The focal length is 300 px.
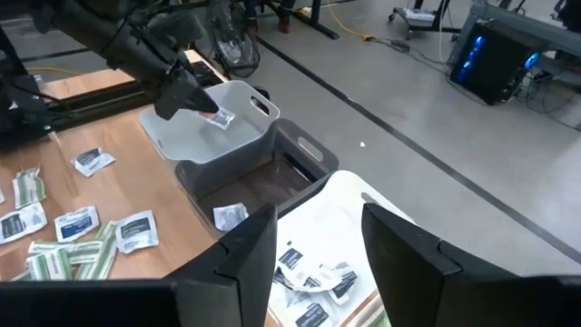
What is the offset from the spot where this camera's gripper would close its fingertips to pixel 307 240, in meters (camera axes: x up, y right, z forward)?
(-0.088, 0.004, 0.298)

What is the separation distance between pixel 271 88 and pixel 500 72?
179.2cm

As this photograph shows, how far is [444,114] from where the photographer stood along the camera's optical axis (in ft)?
7.317

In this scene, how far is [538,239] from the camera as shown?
1486mm

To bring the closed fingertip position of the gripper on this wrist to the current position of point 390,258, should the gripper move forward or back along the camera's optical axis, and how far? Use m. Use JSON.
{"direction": "back", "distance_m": 0.028}

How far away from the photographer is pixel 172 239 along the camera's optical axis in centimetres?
39.7

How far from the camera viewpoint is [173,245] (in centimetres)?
39.1

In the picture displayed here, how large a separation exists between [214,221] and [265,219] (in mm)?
356

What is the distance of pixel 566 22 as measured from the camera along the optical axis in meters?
2.252

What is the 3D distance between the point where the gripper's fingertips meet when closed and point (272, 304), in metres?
0.272

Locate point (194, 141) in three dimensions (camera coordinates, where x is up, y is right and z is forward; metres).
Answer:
(0.041, -0.184, 0.531)

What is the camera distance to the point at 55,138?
0.504 m

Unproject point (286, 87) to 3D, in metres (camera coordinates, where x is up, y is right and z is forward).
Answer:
(0.594, -0.079, 2.296)

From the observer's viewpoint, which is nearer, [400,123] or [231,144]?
[231,144]

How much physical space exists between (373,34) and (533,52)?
58.86 inches

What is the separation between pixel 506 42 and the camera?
7.190 feet

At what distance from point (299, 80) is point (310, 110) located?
0.414 m

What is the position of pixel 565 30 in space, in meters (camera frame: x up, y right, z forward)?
(0.982, 1.979, 2.151)

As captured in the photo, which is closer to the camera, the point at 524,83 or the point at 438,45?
the point at 524,83

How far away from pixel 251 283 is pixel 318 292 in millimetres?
306

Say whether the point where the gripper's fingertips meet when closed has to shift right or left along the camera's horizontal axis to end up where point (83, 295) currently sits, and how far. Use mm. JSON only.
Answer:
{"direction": "left", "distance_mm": 36}

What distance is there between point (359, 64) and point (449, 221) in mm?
1702

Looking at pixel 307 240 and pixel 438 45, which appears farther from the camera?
pixel 438 45

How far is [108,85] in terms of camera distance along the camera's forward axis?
0.627 m

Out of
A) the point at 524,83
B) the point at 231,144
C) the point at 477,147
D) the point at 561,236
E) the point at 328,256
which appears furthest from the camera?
the point at 524,83

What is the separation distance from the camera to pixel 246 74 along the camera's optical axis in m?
2.227

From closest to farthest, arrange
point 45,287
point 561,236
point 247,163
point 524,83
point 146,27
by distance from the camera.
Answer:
point 45,287 → point 146,27 → point 247,163 → point 561,236 → point 524,83
